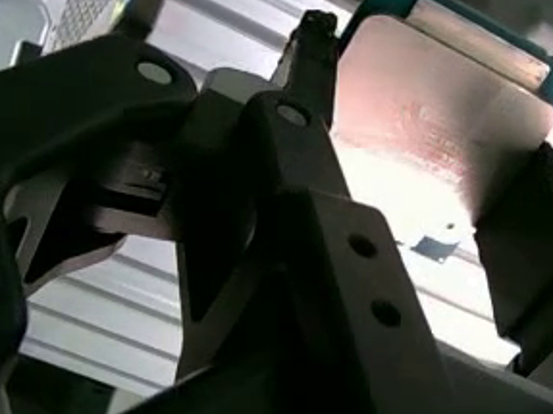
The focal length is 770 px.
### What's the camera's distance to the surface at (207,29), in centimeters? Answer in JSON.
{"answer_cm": 40.6}

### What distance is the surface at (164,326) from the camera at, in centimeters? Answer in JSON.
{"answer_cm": 56.7}

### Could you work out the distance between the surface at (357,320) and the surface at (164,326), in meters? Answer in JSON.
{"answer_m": 0.505}

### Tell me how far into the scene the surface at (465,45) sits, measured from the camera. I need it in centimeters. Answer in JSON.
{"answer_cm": 13.5}

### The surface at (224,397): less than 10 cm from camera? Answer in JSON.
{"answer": true}

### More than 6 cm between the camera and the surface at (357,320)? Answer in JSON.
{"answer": true}

